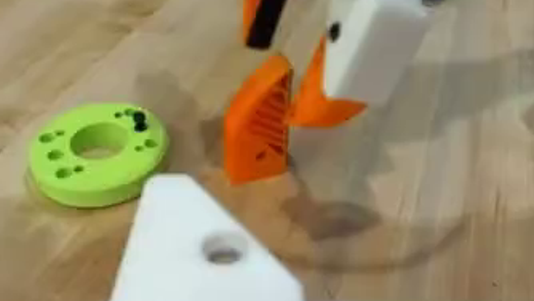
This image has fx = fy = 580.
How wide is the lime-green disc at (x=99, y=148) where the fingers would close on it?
About 8.4 centimeters

